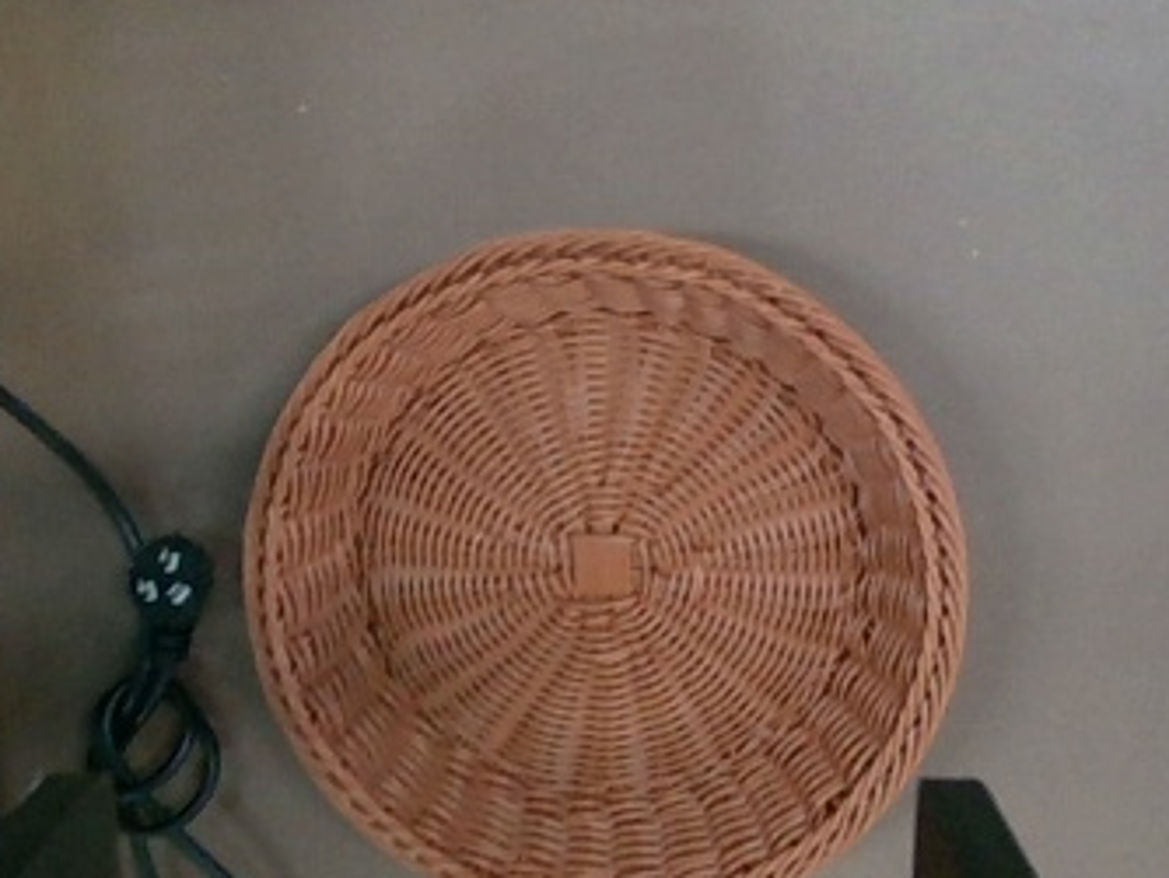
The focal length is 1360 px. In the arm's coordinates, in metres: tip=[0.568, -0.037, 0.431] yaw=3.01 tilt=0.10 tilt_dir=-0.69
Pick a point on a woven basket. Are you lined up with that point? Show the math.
Woven basket: pixel (607, 578)
Going straight down, the gripper lands at: (679, 375)
Offset right in the image ~ -0.033 m
Offset up in the image ~ -0.088 m
Image right, in the arm's axes = (cos(yaw), sin(yaw)) = (cos(3.01), sin(3.01)) = (-0.991, 0.131)
Image up, in the arm's axes = (-sin(yaw), cos(yaw)) = (-0.131, -0.991)
Move = offset right * image right + offset up * image up = -0.033 * (-0.991, 0.131) + (-0.088) * (-0.131, -0.991) = (0.044, 0.083) m
Target = tip + move = (0.568, -0.037) + (0.044, 0.083) = (0.612, 0.046) m
Distance to move = sqrt(0.044**2 + 0.083**2) = 0.094 m
Lined up (within 0.02 m)? 0.094 >= 0.02, so no
